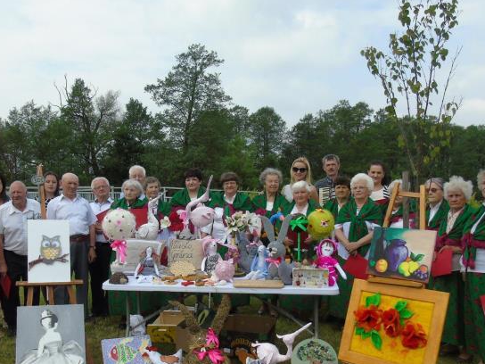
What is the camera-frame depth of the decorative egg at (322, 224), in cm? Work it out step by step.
Edge pixels: (319, 208), (319, 241)
Physical size parallel to the image plane ≈ 29.2 cm
Apparent size = 241 - 208 = 33 px
Focal length ≈ 470 px
Depth = focal length * physical size / apparent size = 470 * 29.2 / 33 = 415.9 cm
